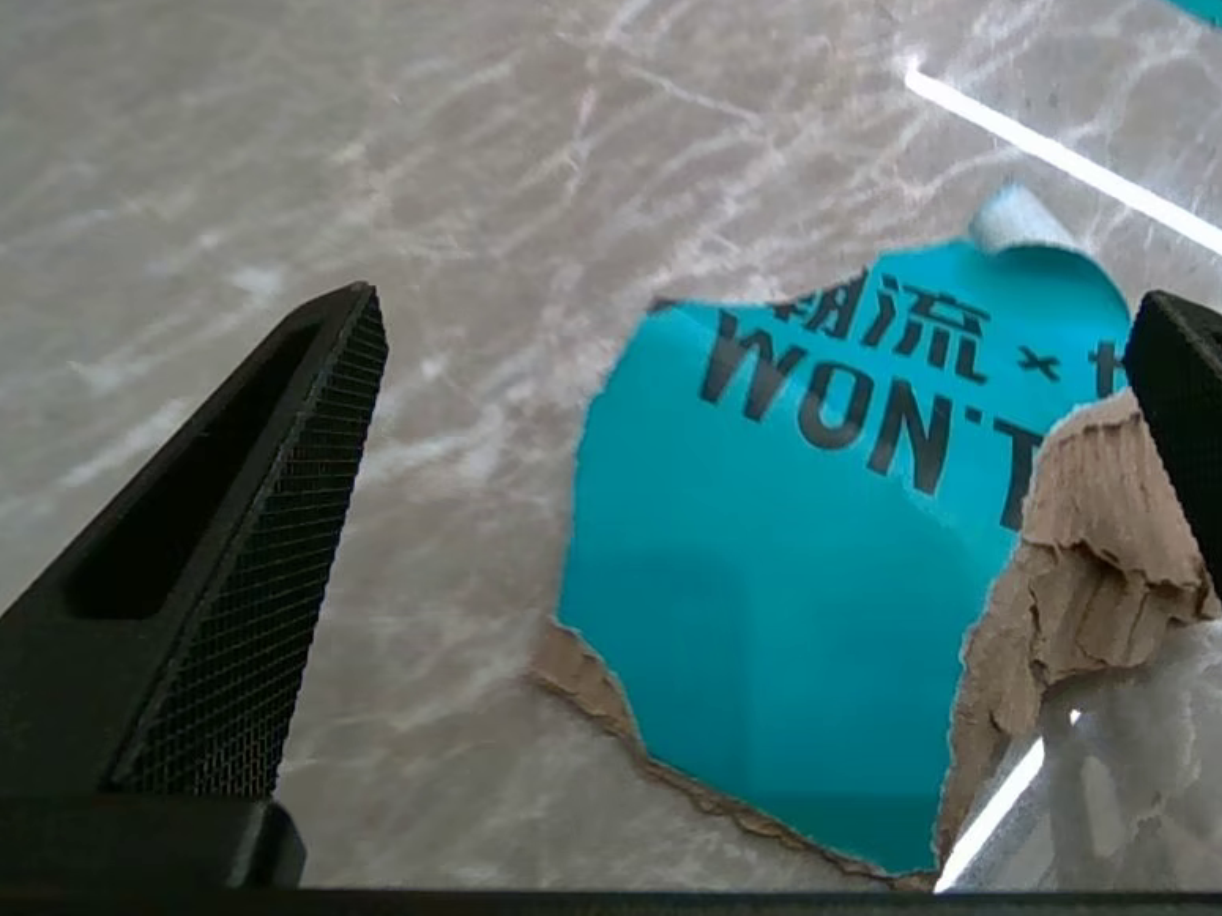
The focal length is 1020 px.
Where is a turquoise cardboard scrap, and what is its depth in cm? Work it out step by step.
Pixel: (815, 424)
Opposite edges: (590, 409), (999, 570)
Size in pixels = √((999 − 590)² + (570 − 409)²) = 440 px
Physical size ≈ 5.5 cm
Depth = focal length × physical size ÷ size in pixels = 1020 × 5.5 ÷ 440 = 12.8 cm
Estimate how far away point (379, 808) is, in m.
0.134
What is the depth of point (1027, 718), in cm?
12.4
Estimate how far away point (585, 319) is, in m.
0.176
